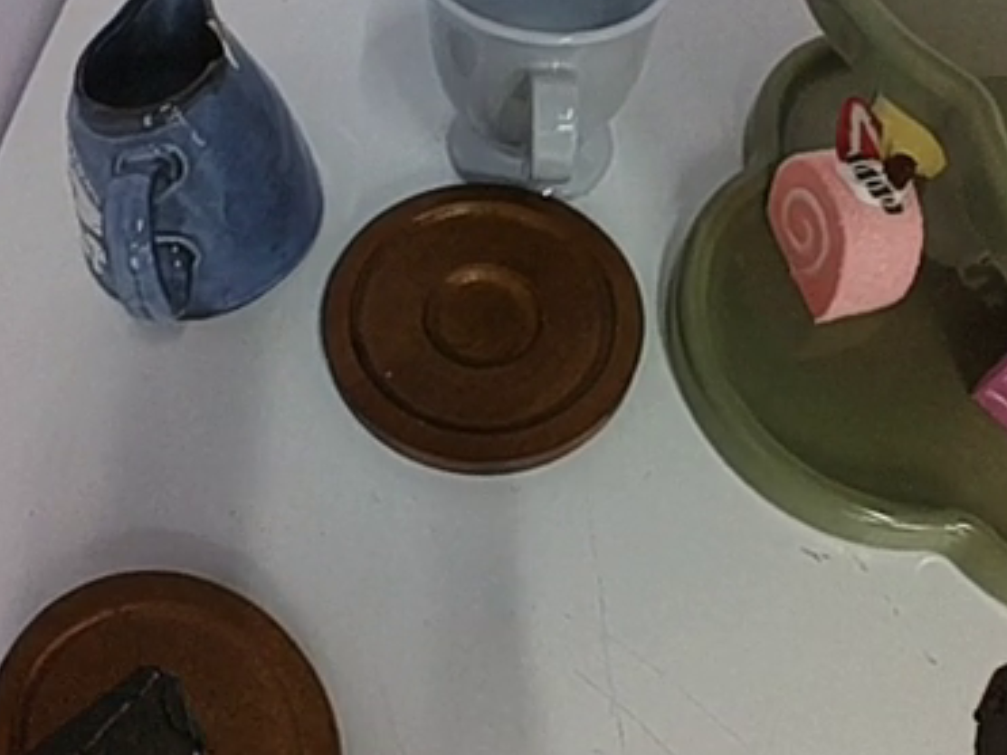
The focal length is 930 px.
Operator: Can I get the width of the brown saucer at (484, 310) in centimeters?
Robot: Around 10.7 centimeters.
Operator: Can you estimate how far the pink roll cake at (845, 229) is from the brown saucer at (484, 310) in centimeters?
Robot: Around 12.5 centimeters.
